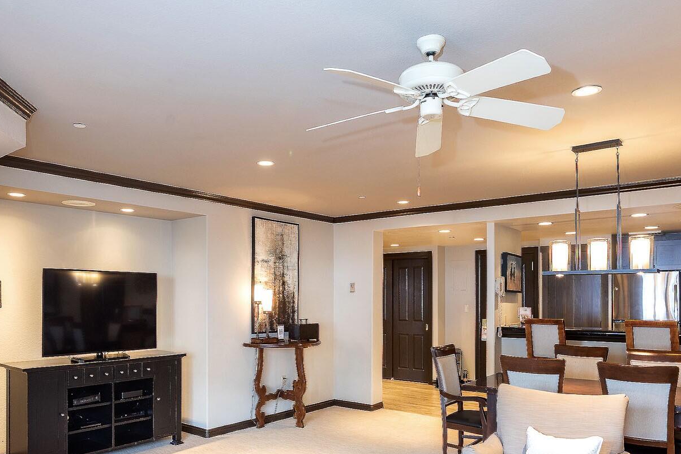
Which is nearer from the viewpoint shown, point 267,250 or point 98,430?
point 98,430

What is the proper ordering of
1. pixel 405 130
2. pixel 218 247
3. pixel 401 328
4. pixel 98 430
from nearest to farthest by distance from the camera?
pixel 405 130
pixel 98 430
pixel 218 247
pixel 401 328

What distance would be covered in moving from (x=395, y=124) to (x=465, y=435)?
9.13 ft

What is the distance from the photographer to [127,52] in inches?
96.3

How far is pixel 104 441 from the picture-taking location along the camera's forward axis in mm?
4799

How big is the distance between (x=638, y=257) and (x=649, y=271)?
137 millimetres

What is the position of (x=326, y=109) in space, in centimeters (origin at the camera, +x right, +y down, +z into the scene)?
(-8, -65, 318)

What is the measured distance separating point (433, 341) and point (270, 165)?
5.41 metres

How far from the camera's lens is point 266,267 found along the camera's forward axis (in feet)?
20.7

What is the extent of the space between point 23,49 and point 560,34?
2.25 m

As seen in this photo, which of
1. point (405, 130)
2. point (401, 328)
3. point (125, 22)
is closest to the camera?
point (125, 22)

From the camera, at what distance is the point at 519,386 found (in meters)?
3.84

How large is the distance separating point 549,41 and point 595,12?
251mm

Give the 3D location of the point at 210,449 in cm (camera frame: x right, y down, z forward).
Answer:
(-123, 211, 505)

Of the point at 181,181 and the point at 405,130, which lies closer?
the point at 405,130

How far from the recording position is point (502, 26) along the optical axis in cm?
225

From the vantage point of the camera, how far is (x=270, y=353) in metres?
6.26

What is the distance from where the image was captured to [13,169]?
4.28 metres

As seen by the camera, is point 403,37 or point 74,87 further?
point 74,87

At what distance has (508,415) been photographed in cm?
323

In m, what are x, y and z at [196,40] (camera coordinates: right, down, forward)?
(-0.60, -0.76, 2.35)

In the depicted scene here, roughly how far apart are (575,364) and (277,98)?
3.52 metres

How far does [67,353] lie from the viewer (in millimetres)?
4756
